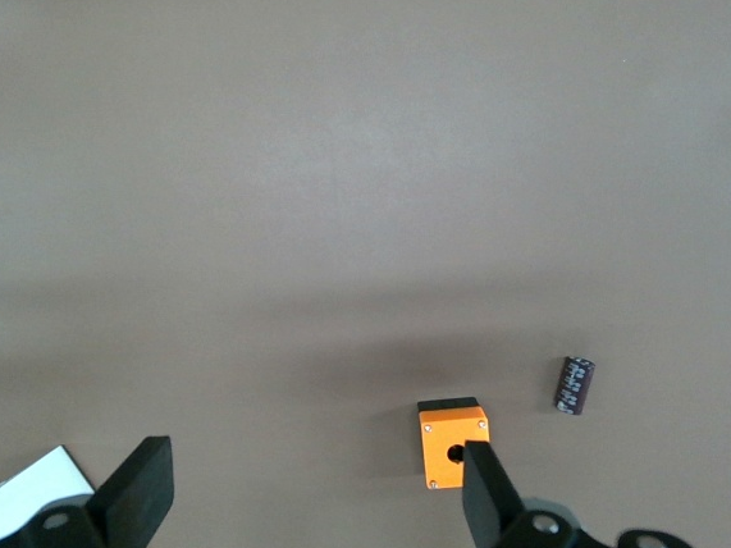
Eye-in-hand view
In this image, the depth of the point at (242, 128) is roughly 57 centimeters.
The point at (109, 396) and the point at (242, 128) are 37 centimeters apart.
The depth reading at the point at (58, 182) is 58 centimeters.
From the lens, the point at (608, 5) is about 54 centimeters away.
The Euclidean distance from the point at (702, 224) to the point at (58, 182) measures 75 centimeters.
